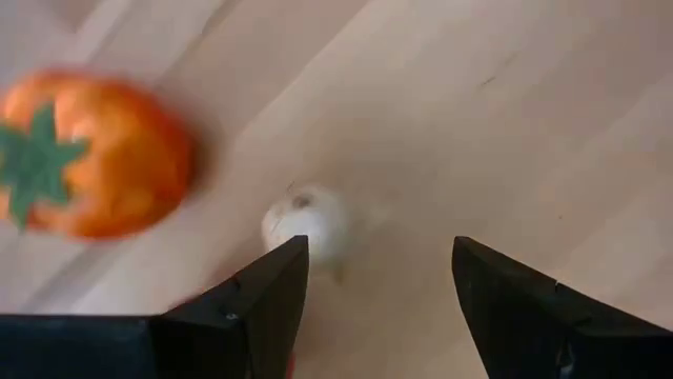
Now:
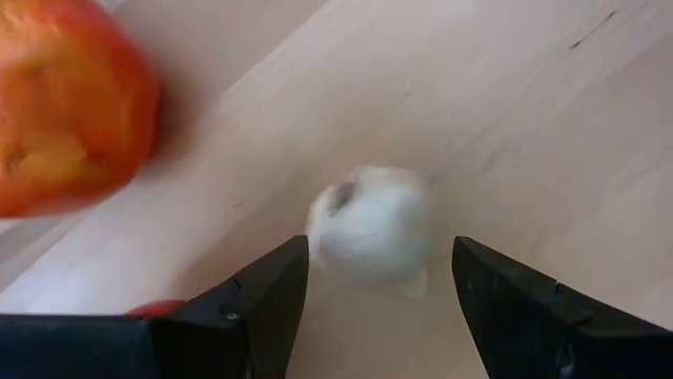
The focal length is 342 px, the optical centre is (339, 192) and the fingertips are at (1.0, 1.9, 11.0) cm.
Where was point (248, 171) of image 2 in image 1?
[262, 192]
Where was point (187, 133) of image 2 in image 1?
[214, 168]
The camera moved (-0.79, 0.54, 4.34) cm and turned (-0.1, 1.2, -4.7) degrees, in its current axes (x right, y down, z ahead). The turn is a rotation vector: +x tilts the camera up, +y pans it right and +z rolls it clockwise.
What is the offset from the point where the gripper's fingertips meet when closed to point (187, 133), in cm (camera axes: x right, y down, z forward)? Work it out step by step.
In image 1: (214, 168)
Lens distortion: small
Corrected for the turn = (214, 168) rotated by (0.1, -1.2, 4.7) degrees = (208, 157)
Disparity in y = 157 − 133 = 24 px
Pixels from centre = 157 − 192 = -35 px
Depth = (focal length × move down − pixels from centre × move ahead) ÷ disparity = (342 × 0.54 − (-35) × 4.34) ÷ 24 = (184.68 − (-151.9)) ÷ 24 = 336.58 ÷ 24 = 14.0 cm
Right of the camera = (x − centre x) × depth ÷ focal length = (187 − 339) × 14.0 ÷ 342 = -6.2 cm
Down from the camera = (y − centre y) × depth ÷ focal length = (133 − 192) × 14.0 ÷ 342 = -2.4 cm
Offset = (right, down, depth) − fingertips = (-6.2, -2.4, 14.0) − (1.0, 1.9, 11.0) = (-7.2, -4.3, 3.0) cm
If I closed now, would that point be between the fingertips? no
